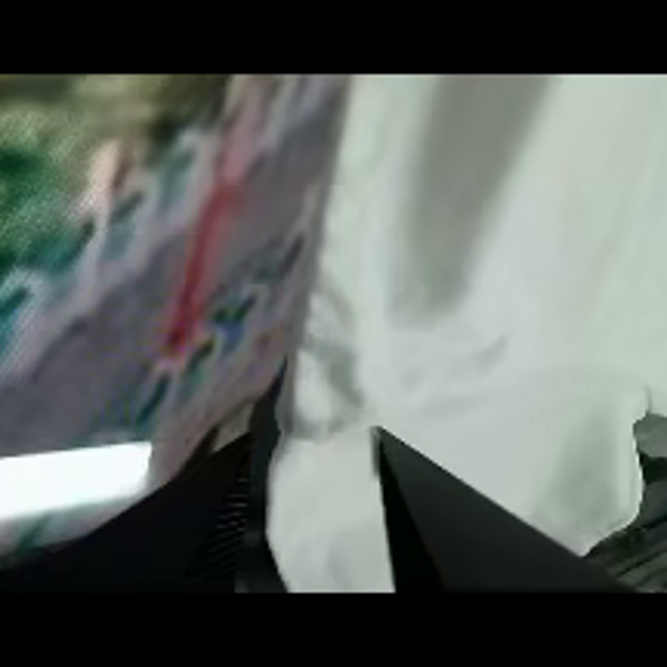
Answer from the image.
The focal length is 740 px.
quick q: point (223, 103) under 10 centimetres from the cam? Return JSON. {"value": false}
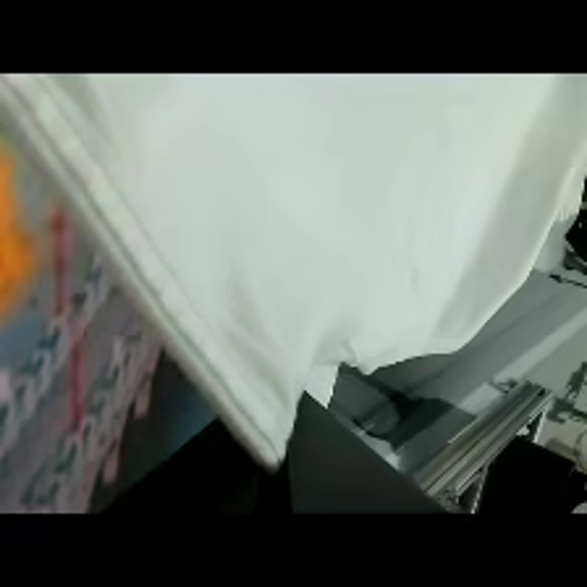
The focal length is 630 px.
quick q: point (507, 336) under 130 centimetres from the cam? Return JSON. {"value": true}
